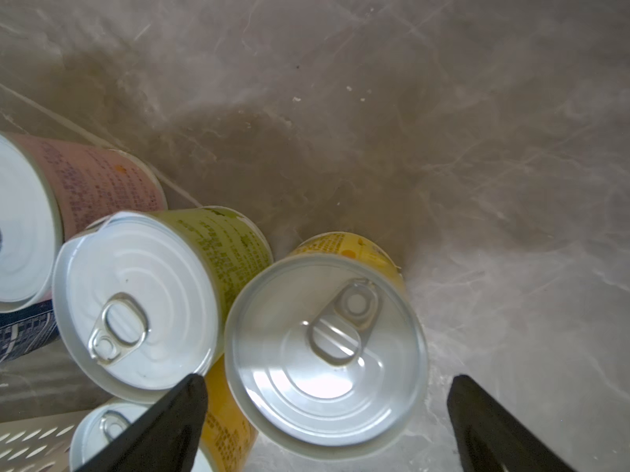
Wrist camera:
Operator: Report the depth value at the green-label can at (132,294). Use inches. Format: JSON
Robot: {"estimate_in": 4.4}
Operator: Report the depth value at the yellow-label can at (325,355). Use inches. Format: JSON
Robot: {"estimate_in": 3.9}
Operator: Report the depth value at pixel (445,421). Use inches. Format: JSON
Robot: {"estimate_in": 6.2}
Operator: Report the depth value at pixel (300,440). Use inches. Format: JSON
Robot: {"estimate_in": 4.2}
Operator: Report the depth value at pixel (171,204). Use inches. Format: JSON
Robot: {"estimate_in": 6.8}
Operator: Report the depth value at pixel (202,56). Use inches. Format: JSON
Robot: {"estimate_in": 6.2}
